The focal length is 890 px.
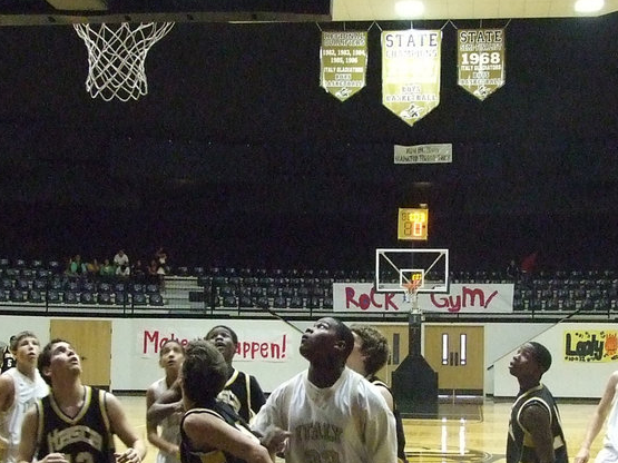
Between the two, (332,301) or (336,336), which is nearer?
(336,336)

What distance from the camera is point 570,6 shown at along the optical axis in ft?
62.4

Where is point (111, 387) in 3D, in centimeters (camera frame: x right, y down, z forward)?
(-546, 436, 2460)

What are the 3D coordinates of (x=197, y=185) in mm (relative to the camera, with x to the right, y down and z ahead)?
(-3231, -1303, 26353)

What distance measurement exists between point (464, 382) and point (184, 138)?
10617 mm

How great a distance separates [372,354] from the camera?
4625 mm

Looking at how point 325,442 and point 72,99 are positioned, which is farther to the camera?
point 72,99

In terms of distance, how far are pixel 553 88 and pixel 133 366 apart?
1379cm

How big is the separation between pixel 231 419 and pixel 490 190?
75.1 feet

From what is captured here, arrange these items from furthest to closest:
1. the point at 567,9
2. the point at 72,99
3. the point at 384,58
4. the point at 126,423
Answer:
the point at 72,99 → the point at 567,9 → the point at 384,58 → the point at 126,423

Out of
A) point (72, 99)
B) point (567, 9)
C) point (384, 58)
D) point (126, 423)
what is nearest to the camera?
point (126, 423)

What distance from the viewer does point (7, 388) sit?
228 inches

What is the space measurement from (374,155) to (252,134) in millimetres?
3539

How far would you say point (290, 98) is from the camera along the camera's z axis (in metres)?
24.9

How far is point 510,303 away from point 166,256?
1065 cm

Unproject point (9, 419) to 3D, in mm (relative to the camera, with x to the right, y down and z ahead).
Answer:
(-2045, 1287, 6060)

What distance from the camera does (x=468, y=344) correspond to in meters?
24.6

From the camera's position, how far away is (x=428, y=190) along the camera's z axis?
2615cm

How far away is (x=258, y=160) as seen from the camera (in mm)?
26024

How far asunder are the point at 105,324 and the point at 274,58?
8591 mm

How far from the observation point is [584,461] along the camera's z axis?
5205 millimetres

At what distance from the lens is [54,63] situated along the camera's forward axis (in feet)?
75.7

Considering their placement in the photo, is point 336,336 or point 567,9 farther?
point 567,9
